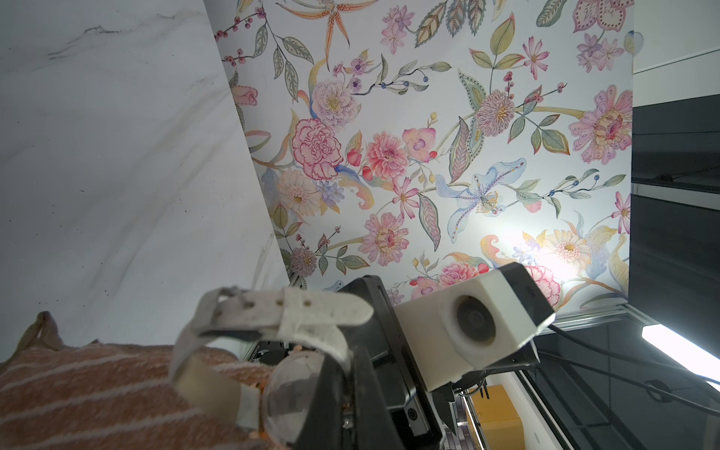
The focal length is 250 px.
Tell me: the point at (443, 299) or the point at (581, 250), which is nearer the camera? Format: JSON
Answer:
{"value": "point at (443, 299)"}
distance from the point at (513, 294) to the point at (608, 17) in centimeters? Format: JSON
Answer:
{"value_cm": 82}
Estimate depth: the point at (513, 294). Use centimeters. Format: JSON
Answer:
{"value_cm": 11}
